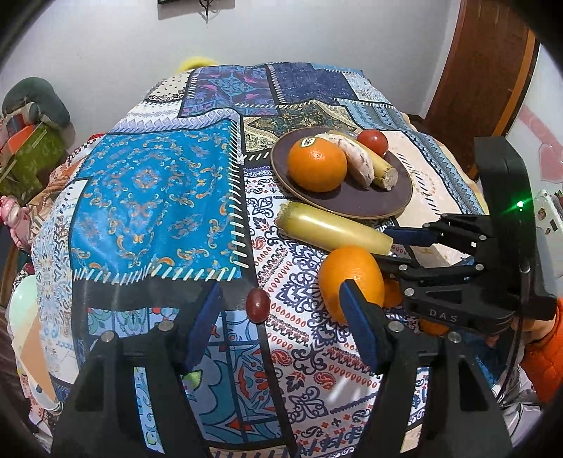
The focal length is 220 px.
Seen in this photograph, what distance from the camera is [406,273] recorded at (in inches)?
5.31

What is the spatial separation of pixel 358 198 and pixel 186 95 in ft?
1.273

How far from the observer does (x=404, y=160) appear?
0.318 metres

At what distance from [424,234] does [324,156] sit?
124mm

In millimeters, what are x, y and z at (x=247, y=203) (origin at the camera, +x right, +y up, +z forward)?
(-37, 25, 227)

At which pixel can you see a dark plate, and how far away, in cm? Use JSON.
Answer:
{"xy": [352, 200], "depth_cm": 24.2}

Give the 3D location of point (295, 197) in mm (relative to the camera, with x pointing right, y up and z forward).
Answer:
(15, 34, 242)

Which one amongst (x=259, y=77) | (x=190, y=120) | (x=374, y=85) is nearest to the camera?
(x=190, y=120)

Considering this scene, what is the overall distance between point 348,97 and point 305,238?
1.418 feet

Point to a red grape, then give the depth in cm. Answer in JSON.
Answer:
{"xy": [257, 306], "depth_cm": 15.9}

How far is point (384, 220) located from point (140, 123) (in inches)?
16.31

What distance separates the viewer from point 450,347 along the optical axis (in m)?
0.052

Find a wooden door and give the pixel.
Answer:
(485, 70)

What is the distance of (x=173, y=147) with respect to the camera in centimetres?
27.2

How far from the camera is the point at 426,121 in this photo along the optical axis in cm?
166.9

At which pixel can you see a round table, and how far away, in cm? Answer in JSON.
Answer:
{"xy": [154, 197], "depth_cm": 21.5}

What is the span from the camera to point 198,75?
0.389m

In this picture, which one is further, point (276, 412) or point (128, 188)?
point (128, 188)

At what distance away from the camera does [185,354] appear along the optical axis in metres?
0.062

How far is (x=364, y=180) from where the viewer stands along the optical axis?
241 millimetres

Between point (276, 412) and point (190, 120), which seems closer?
point (276, 412)
